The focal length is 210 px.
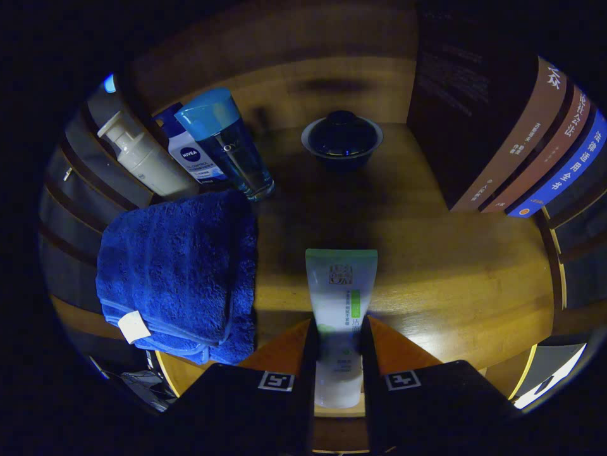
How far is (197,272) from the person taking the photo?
0.13 meters

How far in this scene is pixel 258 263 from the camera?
18.8 centimetres

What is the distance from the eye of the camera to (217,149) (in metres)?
0.14

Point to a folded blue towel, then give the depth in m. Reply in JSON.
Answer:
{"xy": [181, 272], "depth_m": 0.130}

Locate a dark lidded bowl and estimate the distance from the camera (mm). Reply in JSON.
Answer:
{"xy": [341, 140], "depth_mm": 162}

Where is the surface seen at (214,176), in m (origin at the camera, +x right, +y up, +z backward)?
(-0.108, 0.069, -0.222)

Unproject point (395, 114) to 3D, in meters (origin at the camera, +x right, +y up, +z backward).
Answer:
(0.114, 0.178, -0.219)

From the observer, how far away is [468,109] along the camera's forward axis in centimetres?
9.0

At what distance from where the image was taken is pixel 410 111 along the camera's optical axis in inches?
7.99

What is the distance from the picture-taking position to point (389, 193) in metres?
0.19

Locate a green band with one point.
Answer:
[356,304]

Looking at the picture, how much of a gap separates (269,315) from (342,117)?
20.8cm

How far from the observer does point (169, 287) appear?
0.13m

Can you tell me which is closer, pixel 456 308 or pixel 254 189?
pixel 456 308

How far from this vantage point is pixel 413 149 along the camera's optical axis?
20.9 cm

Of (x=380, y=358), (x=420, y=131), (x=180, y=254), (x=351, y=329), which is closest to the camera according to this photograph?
(x=380, y=358)

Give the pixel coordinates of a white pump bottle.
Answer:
(143, 158)

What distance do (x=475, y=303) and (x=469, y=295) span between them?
12 mm

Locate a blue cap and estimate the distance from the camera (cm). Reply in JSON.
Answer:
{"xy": [210, 113], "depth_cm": 10.6}

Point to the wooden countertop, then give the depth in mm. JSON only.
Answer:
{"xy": [463, 278], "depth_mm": 136}

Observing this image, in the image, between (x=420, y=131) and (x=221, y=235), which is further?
(x=420, y=131)

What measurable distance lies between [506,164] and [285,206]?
201 millimetres

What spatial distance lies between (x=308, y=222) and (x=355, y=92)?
0.631 feet
